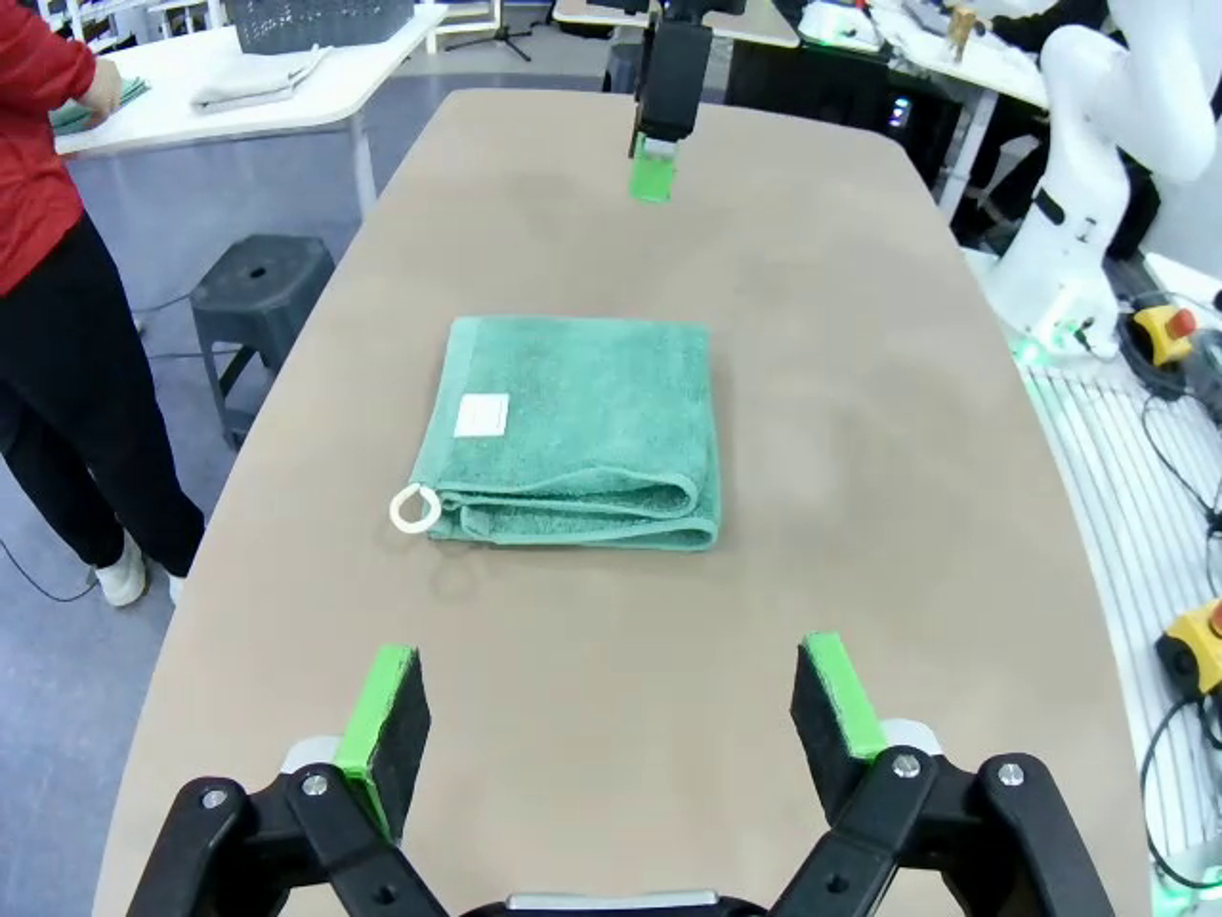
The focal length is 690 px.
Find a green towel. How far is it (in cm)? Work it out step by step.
Pixel: (571, 432)
Endpoints: (428, 428), (716, 437)
Size in the image = sqrt((716 - 428)^2 + (437 - 428)^2) = 288 px
Actual size: about 18.2 cm
Depth = focal length * actual size / size in the image = 690 * 18.2 / 288 = 43.6 cm
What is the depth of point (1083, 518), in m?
0.614
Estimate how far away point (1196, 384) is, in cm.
76.6
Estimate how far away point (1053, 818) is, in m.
0.075
